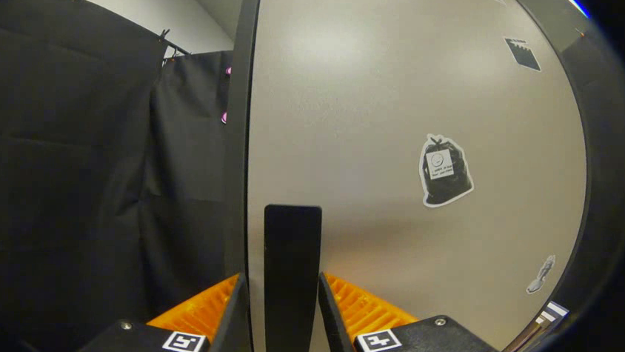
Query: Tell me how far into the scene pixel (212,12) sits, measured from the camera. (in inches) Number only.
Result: 75.2
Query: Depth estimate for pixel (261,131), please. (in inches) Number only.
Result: 6.9
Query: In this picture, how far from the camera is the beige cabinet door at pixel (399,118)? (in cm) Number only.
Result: 16.9
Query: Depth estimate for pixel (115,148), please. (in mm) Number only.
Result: 760
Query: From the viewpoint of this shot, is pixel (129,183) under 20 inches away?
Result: no
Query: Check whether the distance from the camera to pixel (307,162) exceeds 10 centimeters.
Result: yes
